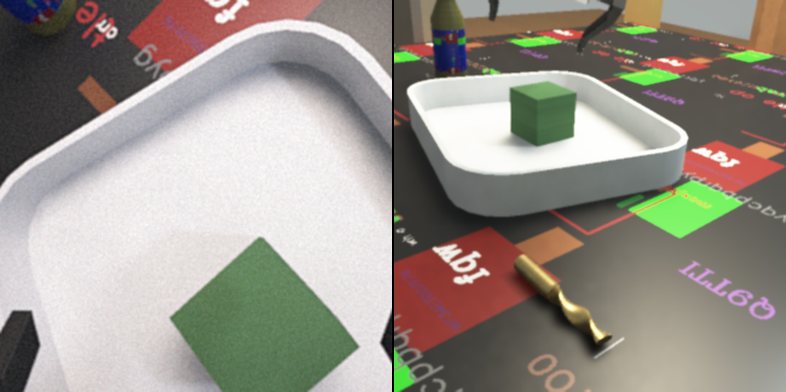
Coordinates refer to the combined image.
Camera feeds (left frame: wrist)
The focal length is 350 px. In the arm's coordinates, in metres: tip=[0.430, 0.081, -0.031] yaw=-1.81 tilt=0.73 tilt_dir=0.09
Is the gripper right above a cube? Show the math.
Cube: at (263, 333)
Going straight down, the gripper lands at: (235, 294)
Error right in the picture ≈ 0.011 m
Error up in the picture ≈ -0.015 m
Picture right, in the arm's axes = (cos(yaw), sin(yaw)) = (cos(-1.81), sin(-1.81)) = (-0.237, -0.972)
Picture up, in the arm's axes = (-sin(yaw), cos(yaw)) = (0.972, -0.237)
Move = error right × picture right + error up × picture up = 0.011 × (-0.237, -0.972) + (-0.015) × (0.972, -0.237) = (-0.017, -0.007) m
New position = tip + move = (0.430, 0.081) + (-0.017, -0.007) = (0.413, 0.074) m
Length of the move = √((-0.017)² + (-0.007)²) = 0.018 m
Lined up (within 0.02 m)? 0.018 < 0.02, so yes
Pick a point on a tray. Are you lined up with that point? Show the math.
Tray: at (230, 180)
Going straight down, the gripper lands at: (235, 294)
Error right in the picture ≈ -0.006 m
Error up in the picture ≈ 0.058 m
Picture right, in the arm's axes = (cos(yaw), sin(yaw)) = (cos(-1.81), sin(-1.81)) = (-0.237, -0.972)
Picture up, in the arm's axes = (-sin(yaw), cos(yaw)) = (0.972, -0.237)
Move = error right × picture right + error up × picture up = -0.006 × (-0.237, -0.972) + 0.058 × (0.972, -0.237) = (0.058, -0.008) m
New position = tip + move = (0.430, 0.081) + (0.058, -0.008) = (0.488, 0.073) m
Length of the move = √(0.058² + (-0.008)²) = 0.059 m
Lined up (within 0.02 m)? 0.059 ≥ 0.02, so no
